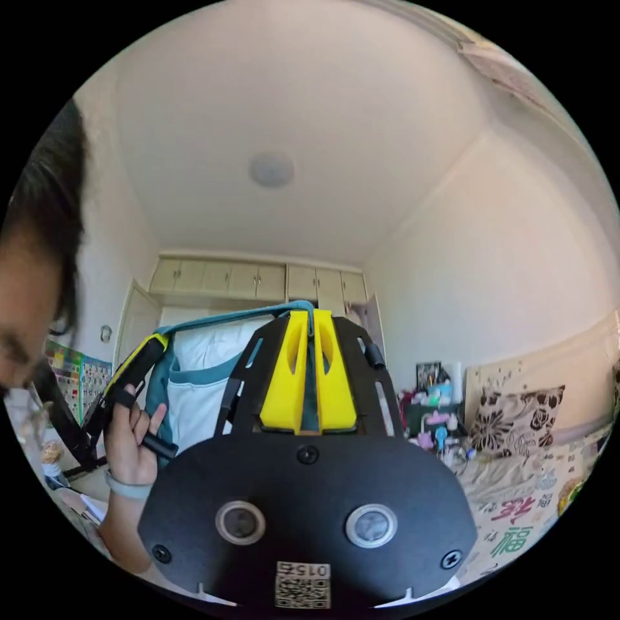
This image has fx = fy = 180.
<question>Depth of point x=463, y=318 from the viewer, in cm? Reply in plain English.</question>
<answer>Point x=463, y=318 is at a depth of 97.2 centimeters.</answer>
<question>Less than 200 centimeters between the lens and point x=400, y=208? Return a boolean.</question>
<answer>True</answer>
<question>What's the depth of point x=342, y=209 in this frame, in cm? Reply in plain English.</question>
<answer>Seen from the camera, point x=342, y=209 lies at a depth of 140.2 centimeters.</answer>
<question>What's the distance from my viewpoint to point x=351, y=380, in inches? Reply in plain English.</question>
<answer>In camera coordinates, point x=351, y=380 has a depth of 2.8 inches.</answer>
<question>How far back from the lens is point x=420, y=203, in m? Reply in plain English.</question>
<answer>Relative to the camera, point x=420, y=203 sits at a depth of 1.240 meters.</answer>
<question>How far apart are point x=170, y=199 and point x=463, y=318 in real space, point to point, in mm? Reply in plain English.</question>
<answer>The real-world distance between point x=170, y=199 and point x=463, y=318 is approximately 2467 millimeters.</answer>
